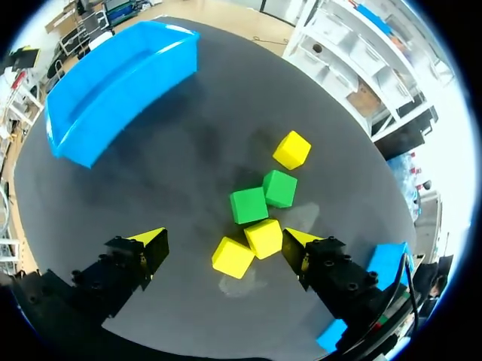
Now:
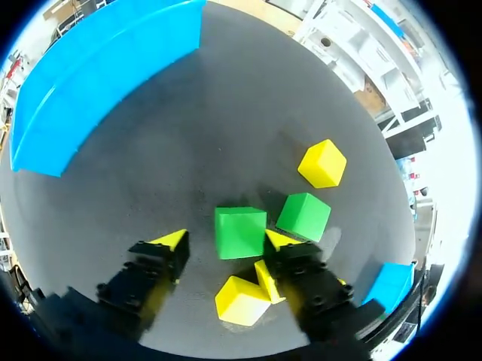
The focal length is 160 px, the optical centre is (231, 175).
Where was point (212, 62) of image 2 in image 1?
[206, 82]
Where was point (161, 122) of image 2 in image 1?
[171, 128]
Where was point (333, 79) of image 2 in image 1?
[309, 85]
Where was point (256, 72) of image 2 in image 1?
[240, 87]
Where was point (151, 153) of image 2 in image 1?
[165, 148]
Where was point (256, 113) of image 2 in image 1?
[239, 118]
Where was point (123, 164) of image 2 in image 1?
[144, 157]
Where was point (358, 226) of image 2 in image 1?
[337, 205]
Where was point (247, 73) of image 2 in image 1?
[233, 88]
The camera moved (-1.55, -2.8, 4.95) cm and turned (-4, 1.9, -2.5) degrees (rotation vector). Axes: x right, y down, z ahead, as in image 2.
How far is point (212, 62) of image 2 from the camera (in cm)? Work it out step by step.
In image 1: (206, 82)
Lens distortion: too large to triangulate
Depth ≈ 14.1 cm
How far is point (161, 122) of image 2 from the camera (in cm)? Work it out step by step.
In image 1: (171, 128)
Lens distortion: too large to triangulate
Depth ≈ 12.2 cm
